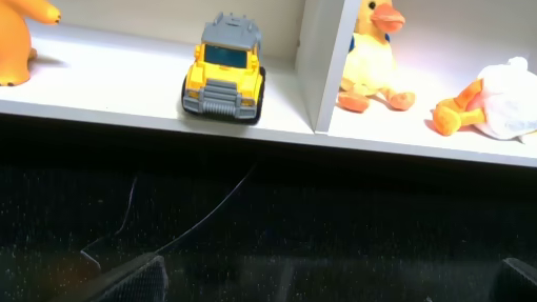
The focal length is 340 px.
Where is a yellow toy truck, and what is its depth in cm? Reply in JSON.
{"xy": [223, 84], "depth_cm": 25.2}
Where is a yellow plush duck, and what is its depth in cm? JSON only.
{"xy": [369, 76], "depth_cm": 35.9}
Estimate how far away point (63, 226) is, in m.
0.27
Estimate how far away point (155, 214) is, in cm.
30.6
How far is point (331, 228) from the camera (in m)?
0.34
